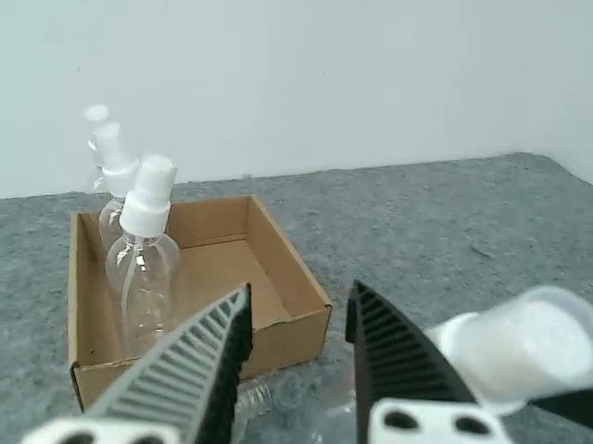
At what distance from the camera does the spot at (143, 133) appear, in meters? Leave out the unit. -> 0.466
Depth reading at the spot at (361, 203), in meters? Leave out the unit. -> 0.516
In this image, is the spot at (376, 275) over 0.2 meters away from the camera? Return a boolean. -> True
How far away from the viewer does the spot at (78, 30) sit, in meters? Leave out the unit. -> 0.388
